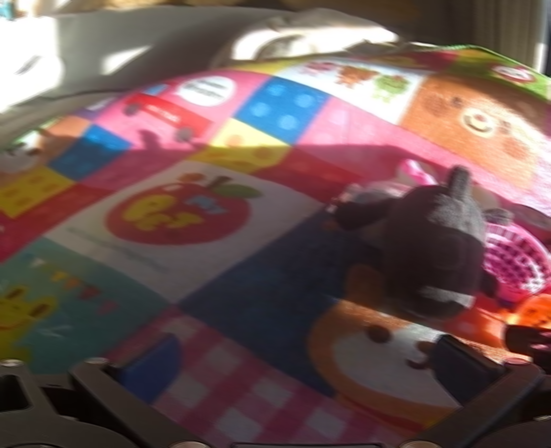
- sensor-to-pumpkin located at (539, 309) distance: 0.22 m
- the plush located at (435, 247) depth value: 0.21 m
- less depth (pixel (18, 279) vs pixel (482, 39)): Pixel (18, 279)
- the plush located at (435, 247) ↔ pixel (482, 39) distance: 1.00 m
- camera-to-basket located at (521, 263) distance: 0.24 m
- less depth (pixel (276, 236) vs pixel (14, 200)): Pixel (276, 236)
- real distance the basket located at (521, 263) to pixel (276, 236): 0.19 m
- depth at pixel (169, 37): 1.06 m
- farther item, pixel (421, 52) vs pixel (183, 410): Pixel (421, 52)
